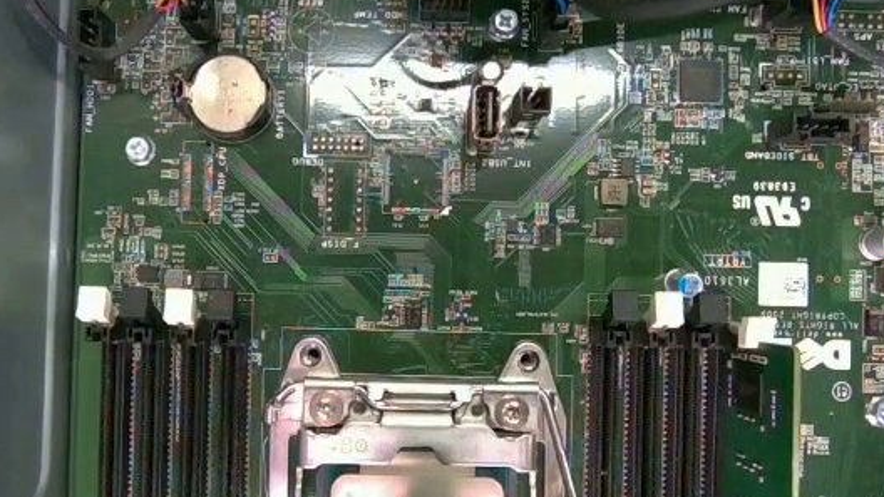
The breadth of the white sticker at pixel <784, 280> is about 1.3 cm.
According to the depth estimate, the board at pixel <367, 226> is 17.2 cm from the camera.
